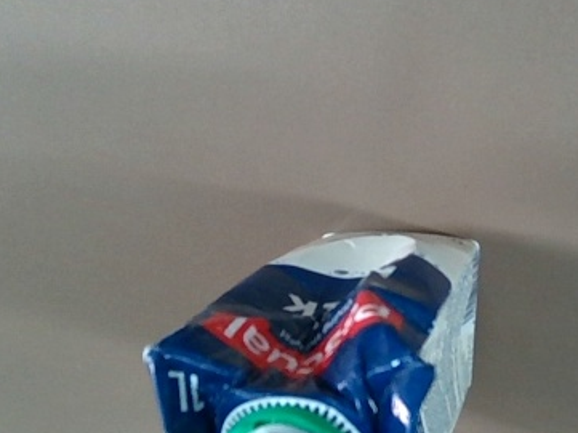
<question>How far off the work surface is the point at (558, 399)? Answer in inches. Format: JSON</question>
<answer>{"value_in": 0.0}</answer>
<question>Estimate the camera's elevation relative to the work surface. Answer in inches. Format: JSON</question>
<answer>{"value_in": 10.9}</answer>
